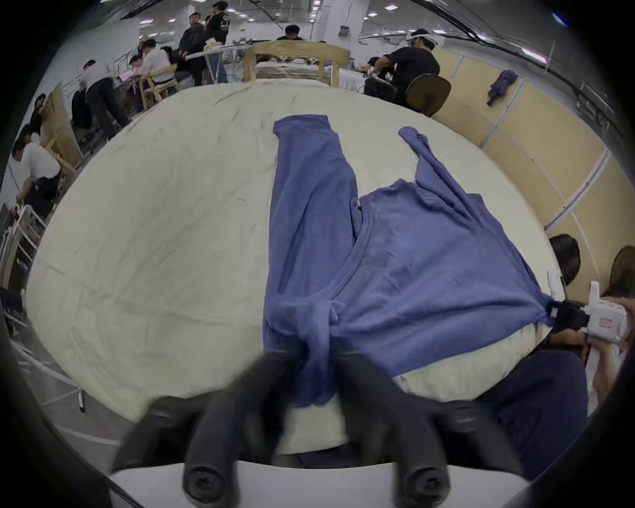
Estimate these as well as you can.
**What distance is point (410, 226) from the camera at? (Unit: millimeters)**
It's roughly 227 millimeters from the lens.

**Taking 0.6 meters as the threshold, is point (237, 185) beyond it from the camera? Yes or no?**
No.

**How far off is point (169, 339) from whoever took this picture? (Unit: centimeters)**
Maybe 13.0 centimeters.

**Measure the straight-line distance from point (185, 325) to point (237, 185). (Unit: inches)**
I'd say 7.5 inches.

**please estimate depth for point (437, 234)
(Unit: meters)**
Roughly 0.225 meters.

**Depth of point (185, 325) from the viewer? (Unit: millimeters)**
The depth is 140 millimeters.

